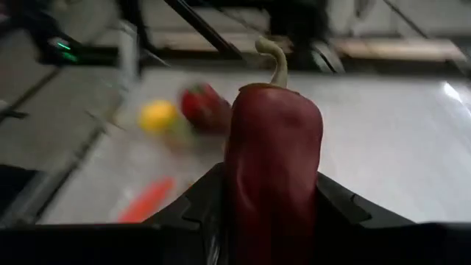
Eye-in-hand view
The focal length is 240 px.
The chilli located at <273, 169> nearer to the lens than the point at <133, 100>? Return a boolean.
true
Quick one: the point at <81, 65> or the point at <83, 126>, which is farther out from the camera?
the point at <81, 65>
How much distance separates the camera from the point at <257, 35> (centimeters)?
roughly 63.9 centimetres
what is distance between the chilli located at <273, 169> and the point at <81, 65>
[centimeters]
roughly 66.5 centimetres
Where along the depth axis is the point at <418, 71>, counting from the camera (centimeters)?
roughly 53.0 centimetres
What's the difference between how far the point at <2, 91> is and how far the point at <138, 203> is from the camera (centimeters)?
roughly 121.4 centimetres
How far from the point at <138, 203> is the point at <133, 100> (centimeters)?
roughly 24.2 centimetres
